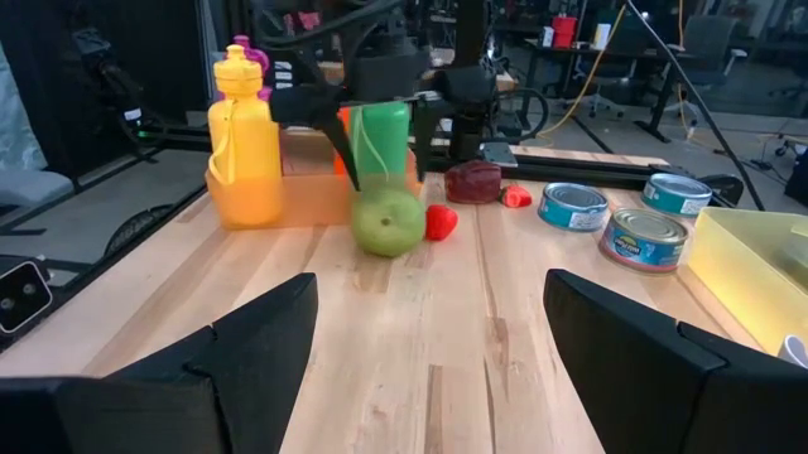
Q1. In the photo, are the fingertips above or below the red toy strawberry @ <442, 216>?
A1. Below

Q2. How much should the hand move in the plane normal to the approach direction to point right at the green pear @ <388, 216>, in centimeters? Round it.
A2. Left 3 centimeters / down 8 centimeters

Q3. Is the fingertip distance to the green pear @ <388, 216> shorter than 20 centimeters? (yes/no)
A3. No

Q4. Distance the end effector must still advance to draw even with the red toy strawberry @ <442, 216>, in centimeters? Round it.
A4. 36 centimeters

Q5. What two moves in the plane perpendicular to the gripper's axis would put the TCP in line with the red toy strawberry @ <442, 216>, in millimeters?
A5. Right 35 millimeters / down 106 millimeters

